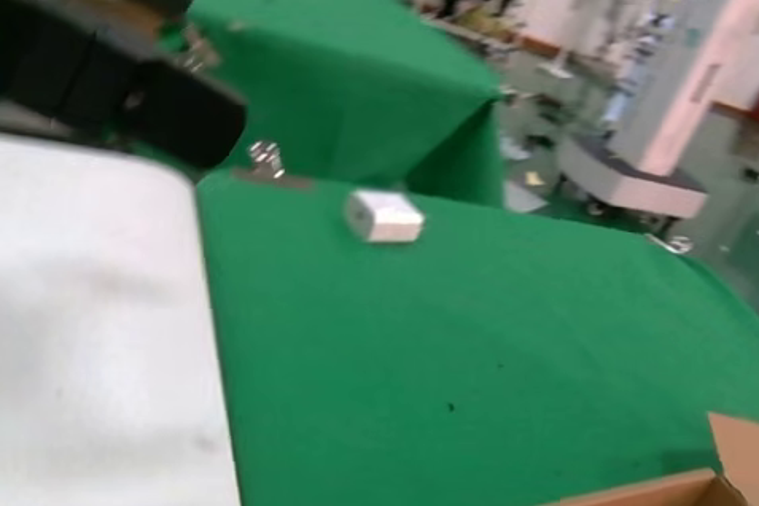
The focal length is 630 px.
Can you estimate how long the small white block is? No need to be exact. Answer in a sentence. Lengthwise, the small white block comes in at around 3 inches.
